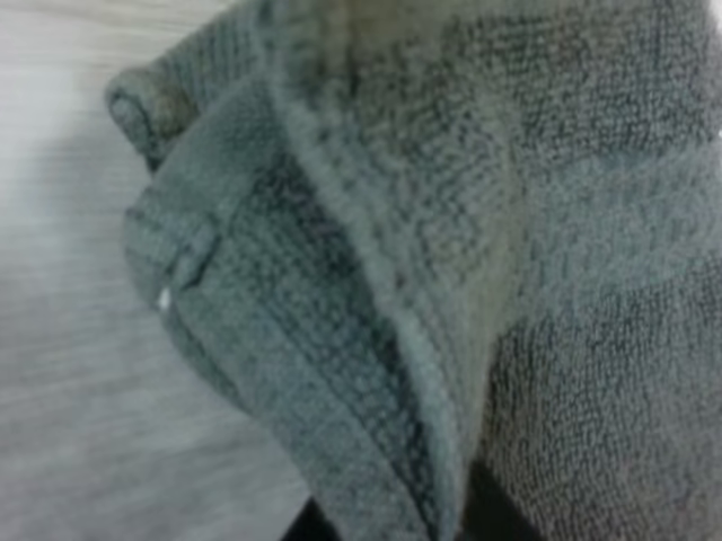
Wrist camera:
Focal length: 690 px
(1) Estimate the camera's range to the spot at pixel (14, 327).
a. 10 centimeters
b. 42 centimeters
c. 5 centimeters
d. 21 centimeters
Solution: a
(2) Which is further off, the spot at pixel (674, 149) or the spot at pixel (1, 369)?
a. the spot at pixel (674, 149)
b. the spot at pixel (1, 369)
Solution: a
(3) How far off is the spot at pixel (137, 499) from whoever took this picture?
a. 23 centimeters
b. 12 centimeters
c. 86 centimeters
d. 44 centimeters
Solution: b
